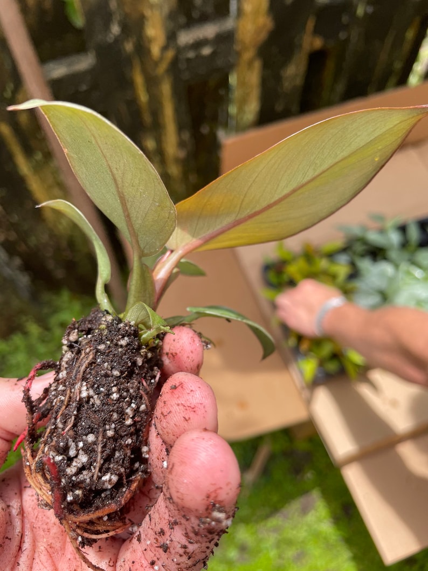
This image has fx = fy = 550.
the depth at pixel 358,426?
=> 66.6 centimeters.
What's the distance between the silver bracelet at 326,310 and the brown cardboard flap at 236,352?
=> 14.1 centimeters.
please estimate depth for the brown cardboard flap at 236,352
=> 74.3 centimeters.
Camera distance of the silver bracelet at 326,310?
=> 67.7 centimeters.
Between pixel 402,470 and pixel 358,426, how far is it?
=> 7.8 centimeters.
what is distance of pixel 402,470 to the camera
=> 67.0 centimeters.
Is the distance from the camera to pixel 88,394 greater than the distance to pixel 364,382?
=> No.
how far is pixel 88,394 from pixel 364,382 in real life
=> 39.3 centimeters.
